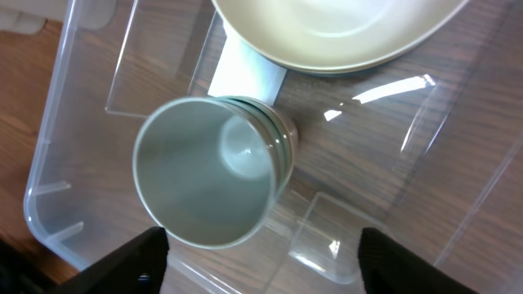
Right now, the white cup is 96 mm from the gripper tips.
